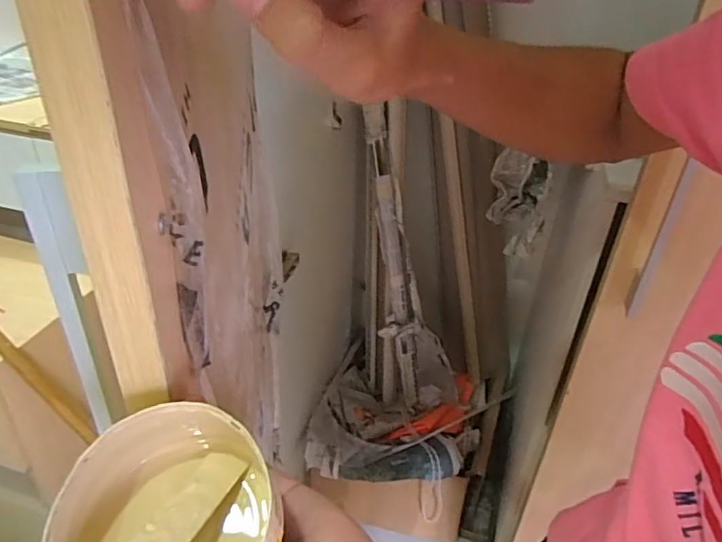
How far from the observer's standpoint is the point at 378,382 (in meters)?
1.35

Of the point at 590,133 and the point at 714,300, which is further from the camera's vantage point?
the point at 590,133

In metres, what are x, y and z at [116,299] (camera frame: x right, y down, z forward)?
(-0.099, 0.011, 0.230)

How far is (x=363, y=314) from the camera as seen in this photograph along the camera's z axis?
4.825 ft

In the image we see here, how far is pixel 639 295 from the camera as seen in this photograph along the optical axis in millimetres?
581

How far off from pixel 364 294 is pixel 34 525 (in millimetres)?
905

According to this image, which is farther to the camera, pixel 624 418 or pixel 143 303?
pixel 624 418

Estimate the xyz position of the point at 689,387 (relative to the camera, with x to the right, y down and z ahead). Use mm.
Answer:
(194, 67, 313)

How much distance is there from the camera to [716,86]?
28.6 cm

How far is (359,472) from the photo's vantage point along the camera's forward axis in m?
1.06

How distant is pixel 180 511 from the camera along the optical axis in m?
0.24

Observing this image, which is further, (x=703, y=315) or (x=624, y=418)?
(x=624, y=418)

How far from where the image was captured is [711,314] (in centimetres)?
29.8

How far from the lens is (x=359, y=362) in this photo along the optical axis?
4.638 ft

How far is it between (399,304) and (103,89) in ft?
3.22

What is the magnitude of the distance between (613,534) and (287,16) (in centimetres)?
34.8

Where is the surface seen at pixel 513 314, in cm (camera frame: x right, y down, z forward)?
(36.7, 10.1, 128.7)

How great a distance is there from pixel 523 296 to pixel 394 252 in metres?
0.39

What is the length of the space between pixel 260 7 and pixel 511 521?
1189mm

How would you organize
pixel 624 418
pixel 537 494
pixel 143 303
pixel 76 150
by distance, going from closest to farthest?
pixel 76 150
pixel 143 303
pixel 624 418
pixel 537 494

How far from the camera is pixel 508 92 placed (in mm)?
318

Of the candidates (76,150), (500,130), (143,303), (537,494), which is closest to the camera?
(76,150)

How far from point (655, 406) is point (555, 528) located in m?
0.23
